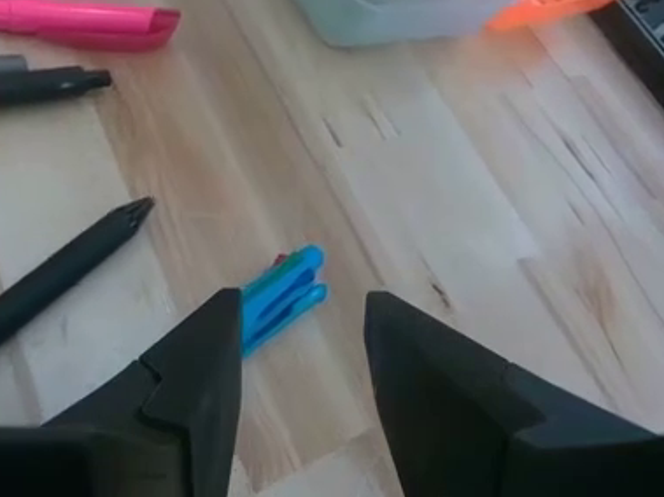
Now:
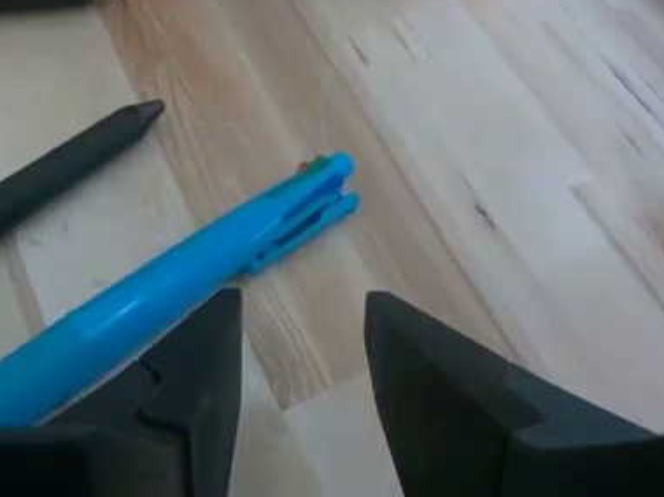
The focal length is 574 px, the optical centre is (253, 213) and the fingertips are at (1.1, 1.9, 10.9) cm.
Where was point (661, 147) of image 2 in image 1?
[601, 215]
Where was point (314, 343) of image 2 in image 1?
[285, 429]
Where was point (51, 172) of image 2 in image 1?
[51, 277]
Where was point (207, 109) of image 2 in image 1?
[193, 200]
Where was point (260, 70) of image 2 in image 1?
[241, 157]
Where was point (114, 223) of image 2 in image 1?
[109, 319]
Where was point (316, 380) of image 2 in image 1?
[286, 464]
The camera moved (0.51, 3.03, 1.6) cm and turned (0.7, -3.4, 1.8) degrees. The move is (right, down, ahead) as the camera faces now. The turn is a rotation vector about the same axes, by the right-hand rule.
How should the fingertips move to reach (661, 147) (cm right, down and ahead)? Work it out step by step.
Same point in image 1: (601, 215)
Lens distortion: small
Without the rotation = (601, 215) rotated by (-0.7, 3.4, -1.8) degrees = (649, 210)
Shift in y = 210 - 147 = 63 px
Pixels from centre = 210 - 213 = -3 px
Depth = (focal length * move down - pixels from centre * move ahead) / shift = (574 * 3.03 - (-3) * 1.6) / 63 = (1739.22 - (-4.8)) / 63 = 1744.02 / 63 = 27.7 cm
Right of the camera ≈ 19.9 cm
Down from the camera ≈ -3.2 cm
Offset = (right, down, depth) - fingertips = (19.9, -3.2, 27.7) - (1.1, 1.9, 10.9) = (18.8, -5.1, 16.8) cm
Between the fingers? no
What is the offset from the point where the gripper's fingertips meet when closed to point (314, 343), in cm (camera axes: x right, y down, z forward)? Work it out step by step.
Same point in image 1: (285, 429)
Lens distortion: small
Without the rotation = (285, 429) rotated by (-0.7, 3.4, -1.8) degrees = (327, 437)
Shift in y = 437 - 343 = 94 px
Pixels from centre = 437 - 213 = 224 px
Depth = (focal length * move down - pixels from centre * move ahead) / shift = (574 * 3.03 - 224 * 1.6) / 94 = (1739.22 - 358.4) / 94 = 1380.82 / 94 = 14.7 cm
Right of the camera = (x - centre x) * depth / focal length = (314 - 253) * 14.7 / 574 = 1.6 cm
Down from the camera = (y - centre y) * depth / focal length = (343 - 213) * 14.7 / 574 = 3.3 cm
Offset = (right, down, depth) - fingertips = (1.6, 3.3, 14.7) - (1.1, 1.9, 10.9) = (0.5, 1.4, 3.8) cm
Between the fingers? no
